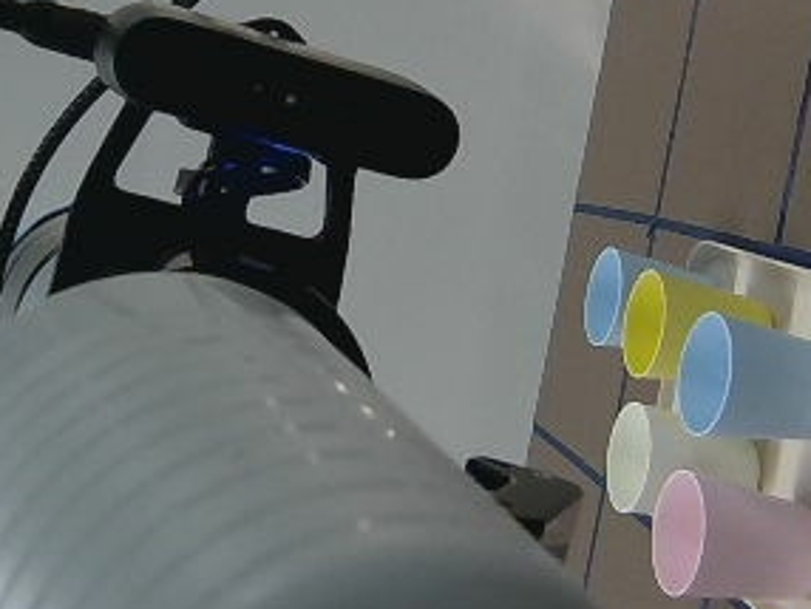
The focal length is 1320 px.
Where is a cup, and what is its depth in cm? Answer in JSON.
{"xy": [727, 539], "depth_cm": 77.0}
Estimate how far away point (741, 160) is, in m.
1.006
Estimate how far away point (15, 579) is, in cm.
14.3
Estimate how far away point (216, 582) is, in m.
0.126
